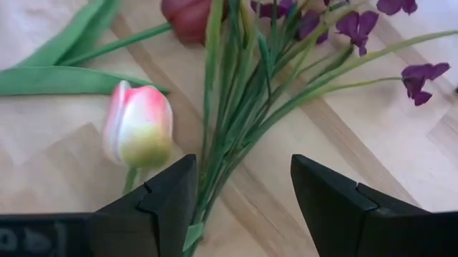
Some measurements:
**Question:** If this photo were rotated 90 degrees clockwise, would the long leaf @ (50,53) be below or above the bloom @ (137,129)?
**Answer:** above

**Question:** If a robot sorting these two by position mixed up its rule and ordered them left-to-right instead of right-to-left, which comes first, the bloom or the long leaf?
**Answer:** the long leaf

